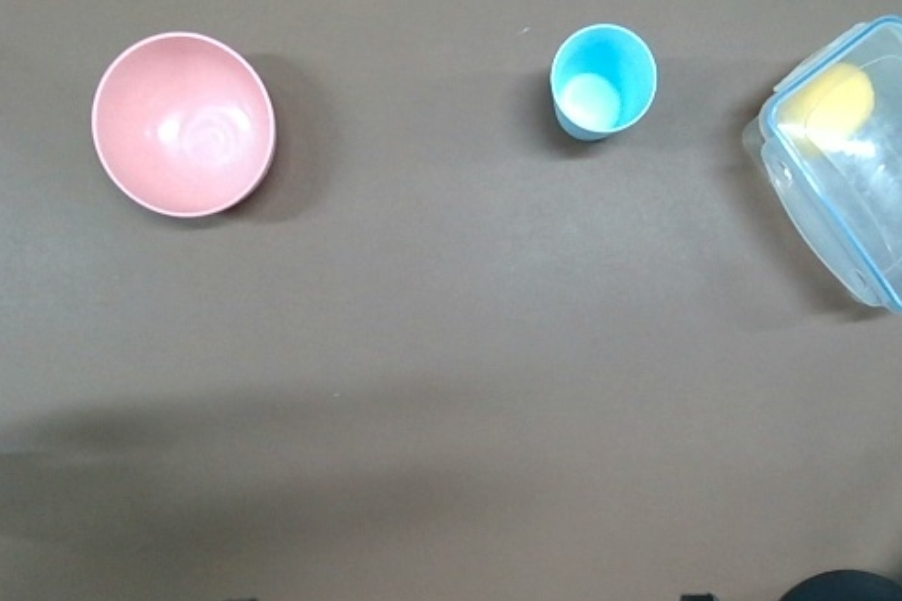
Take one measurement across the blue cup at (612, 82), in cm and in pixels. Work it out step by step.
Real span ~ 8.0 cm
Edges: (550, 82), (655, 82)
Apparent span = 655 - 550 = 105 px
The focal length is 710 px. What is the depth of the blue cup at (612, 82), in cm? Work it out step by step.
Distance = focal length * real span / apparent span = 710 * 8.0 / 105 = 54.1 cm
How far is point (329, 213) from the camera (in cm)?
58.3
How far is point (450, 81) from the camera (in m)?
0.58
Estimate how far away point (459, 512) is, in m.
0.61
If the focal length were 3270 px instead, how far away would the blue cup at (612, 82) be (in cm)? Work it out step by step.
Distance = focal length * real span / apparent span = 3270 * 8.0 / 105 = 249.1 cm
